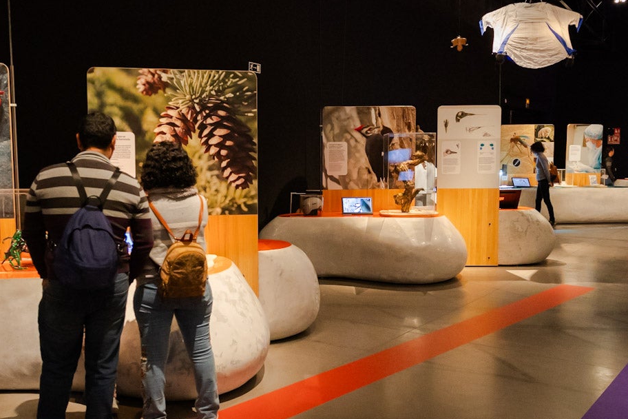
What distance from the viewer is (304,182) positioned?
775 centimetres

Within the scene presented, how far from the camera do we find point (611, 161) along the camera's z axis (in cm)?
1607

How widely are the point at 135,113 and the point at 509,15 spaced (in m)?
5.16

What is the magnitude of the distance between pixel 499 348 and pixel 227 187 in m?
2.33

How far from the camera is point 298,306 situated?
4.66 meters

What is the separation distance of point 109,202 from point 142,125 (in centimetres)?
136

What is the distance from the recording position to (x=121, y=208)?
258 centimetres

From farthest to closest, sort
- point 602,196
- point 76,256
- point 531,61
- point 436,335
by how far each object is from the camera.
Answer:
point 602,196, point 531,61, point 436,335, point 76,256

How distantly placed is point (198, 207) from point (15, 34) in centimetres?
275

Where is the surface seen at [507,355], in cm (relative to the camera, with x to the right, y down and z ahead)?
(138, 104, 430)

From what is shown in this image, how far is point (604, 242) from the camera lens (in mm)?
10178

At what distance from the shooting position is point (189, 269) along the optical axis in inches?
109

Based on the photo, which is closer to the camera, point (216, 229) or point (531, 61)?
point (216, 229)

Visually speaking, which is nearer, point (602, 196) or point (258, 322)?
point (258, 322)

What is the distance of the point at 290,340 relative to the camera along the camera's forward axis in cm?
467

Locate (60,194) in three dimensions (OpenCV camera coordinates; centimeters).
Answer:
(-107, -6, 247)

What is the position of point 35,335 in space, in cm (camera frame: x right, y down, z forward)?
(-161, 73, 337)

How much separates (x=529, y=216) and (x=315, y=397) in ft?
17.2

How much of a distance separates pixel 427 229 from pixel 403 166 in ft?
3.24

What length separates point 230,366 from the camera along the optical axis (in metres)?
3.36

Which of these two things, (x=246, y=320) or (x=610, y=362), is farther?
(x=610, y=362)

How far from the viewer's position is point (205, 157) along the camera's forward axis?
396 centimetres

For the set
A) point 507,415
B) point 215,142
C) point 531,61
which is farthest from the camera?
point 531,61
